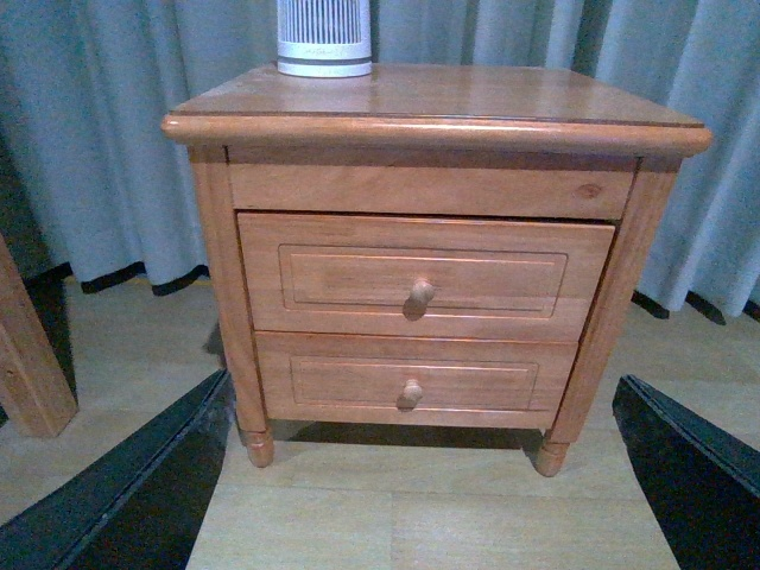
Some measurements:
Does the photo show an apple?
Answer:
no
